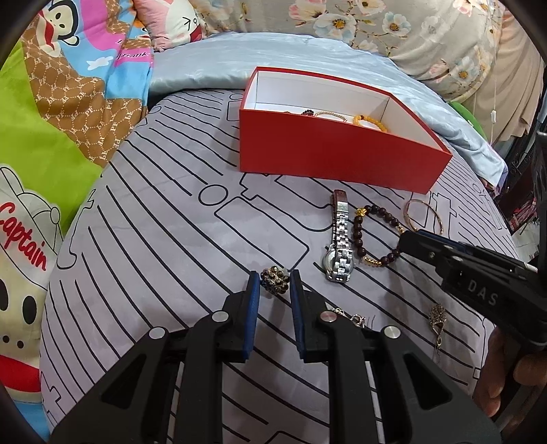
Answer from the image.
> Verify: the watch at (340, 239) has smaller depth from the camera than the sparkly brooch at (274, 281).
no
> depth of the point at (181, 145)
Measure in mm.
215 mm
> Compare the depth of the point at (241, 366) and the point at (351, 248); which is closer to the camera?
the point at (241, 366)
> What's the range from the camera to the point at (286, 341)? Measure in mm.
117 mm
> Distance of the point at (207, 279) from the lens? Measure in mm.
134 mm
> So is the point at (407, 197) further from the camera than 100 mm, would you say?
yes
